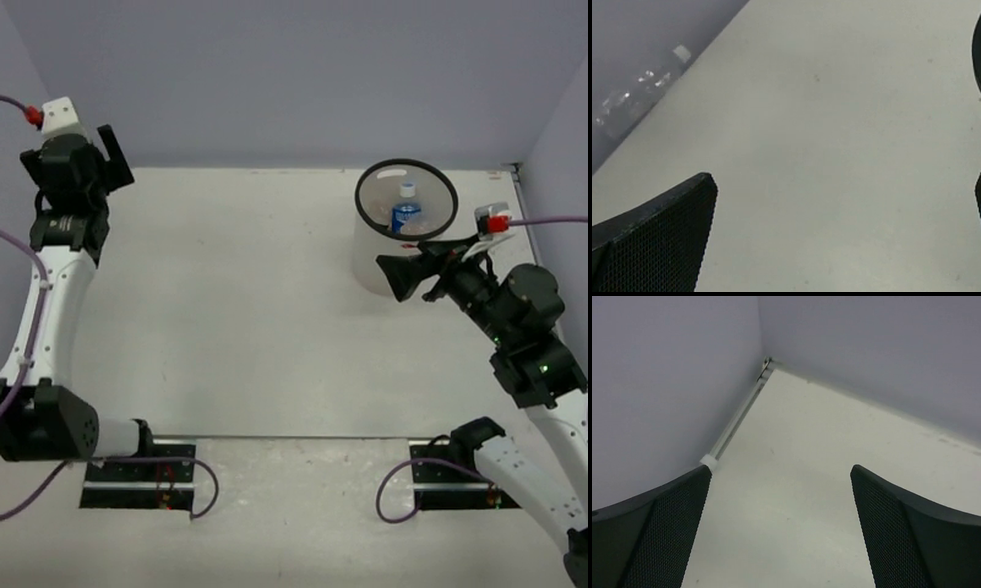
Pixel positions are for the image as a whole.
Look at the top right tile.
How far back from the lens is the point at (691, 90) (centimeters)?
84.9

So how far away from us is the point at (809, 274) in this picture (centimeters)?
52.5

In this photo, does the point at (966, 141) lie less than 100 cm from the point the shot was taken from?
Yes

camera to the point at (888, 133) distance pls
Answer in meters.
0.585

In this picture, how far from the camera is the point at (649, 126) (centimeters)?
84.1

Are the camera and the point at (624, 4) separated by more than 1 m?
No

